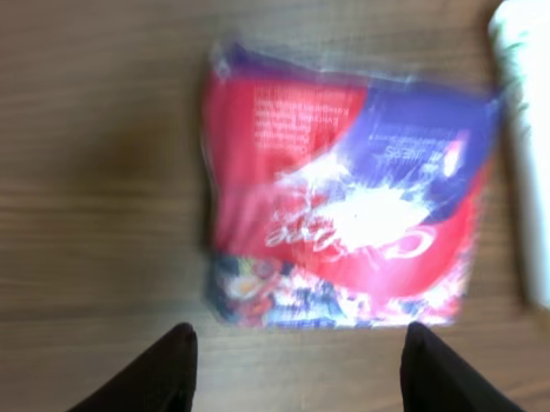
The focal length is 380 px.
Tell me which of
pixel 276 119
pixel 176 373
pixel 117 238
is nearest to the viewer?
pixel 176 373

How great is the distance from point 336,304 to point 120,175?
12.2 centimetres

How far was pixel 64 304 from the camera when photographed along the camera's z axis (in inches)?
8.29

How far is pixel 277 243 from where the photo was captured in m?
0.15

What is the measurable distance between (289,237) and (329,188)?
2.5cm

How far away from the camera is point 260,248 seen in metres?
0.15

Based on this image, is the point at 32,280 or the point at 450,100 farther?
the point at 32,280

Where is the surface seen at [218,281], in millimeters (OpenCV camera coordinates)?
(-23, 32, 161)

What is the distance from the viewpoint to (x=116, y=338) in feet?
0.72

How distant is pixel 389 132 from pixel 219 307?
10.1cm

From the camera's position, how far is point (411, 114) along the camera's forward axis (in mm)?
143

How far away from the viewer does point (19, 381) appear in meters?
0.22

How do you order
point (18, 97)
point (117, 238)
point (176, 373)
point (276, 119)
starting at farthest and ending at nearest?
point (117, 238) > point (18, 97) > point (276, 119) > point (176, 373)

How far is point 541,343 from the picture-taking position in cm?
26.2

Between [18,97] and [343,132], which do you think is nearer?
[343,132]

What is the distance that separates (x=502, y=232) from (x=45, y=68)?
263 mm

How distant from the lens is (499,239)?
23.2cm

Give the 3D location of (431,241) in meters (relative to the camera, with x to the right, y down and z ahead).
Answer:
(0.067, 0.015, 0.161)

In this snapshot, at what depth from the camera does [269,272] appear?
15.5 centimetres

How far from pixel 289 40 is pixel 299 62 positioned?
0.01 metres

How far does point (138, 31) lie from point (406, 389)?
0.18 metres

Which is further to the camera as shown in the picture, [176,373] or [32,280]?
[32,280]

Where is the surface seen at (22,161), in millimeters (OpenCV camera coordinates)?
(-120, -21, 187)
